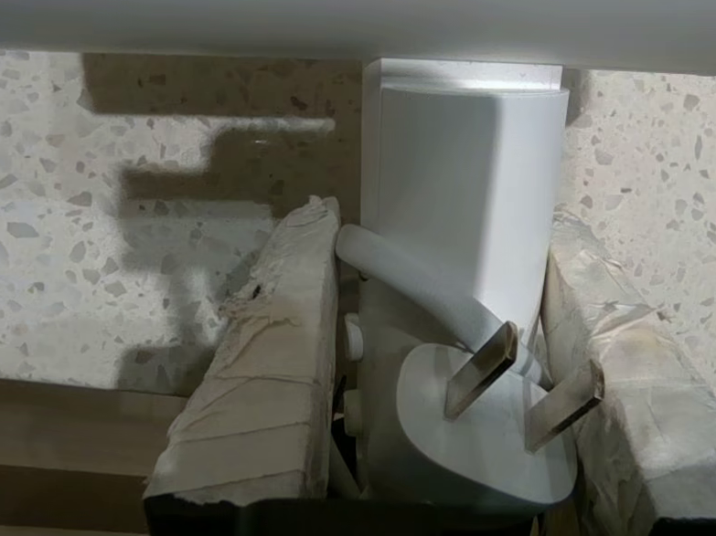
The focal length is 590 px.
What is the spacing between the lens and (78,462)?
2.260 feet

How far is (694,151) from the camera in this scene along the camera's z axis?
0.556 ft

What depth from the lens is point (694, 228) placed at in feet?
0.568

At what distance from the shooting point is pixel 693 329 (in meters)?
0.177

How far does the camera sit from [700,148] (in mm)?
170

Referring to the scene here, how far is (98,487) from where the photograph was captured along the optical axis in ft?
2.245

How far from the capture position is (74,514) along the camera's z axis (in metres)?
0.641

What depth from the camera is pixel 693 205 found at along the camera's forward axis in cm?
17.2
